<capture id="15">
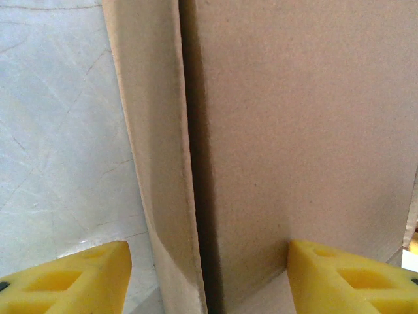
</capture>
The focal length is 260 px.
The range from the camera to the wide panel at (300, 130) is 9.2 centimetres.
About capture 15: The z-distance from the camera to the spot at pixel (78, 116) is 9.1 centimetres.
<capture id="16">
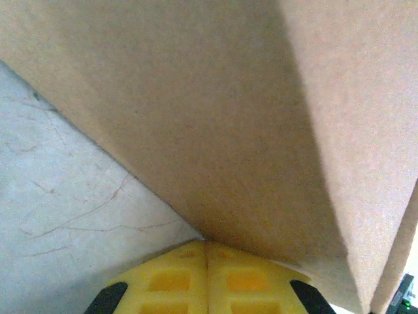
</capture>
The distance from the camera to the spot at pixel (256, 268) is 7.0 centimetres.
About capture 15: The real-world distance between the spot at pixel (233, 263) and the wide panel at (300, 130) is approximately 5.2 centimetres.
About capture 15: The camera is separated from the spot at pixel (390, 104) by 12.9 centimetres.
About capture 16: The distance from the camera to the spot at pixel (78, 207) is 6.3 centimetres.
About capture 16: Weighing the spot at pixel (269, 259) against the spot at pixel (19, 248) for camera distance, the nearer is the spot at pixel (19, 248).
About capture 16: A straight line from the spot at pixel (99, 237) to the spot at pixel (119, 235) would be 0.6 centimetres long.
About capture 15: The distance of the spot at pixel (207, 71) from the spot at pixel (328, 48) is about 5.5 centimetres.
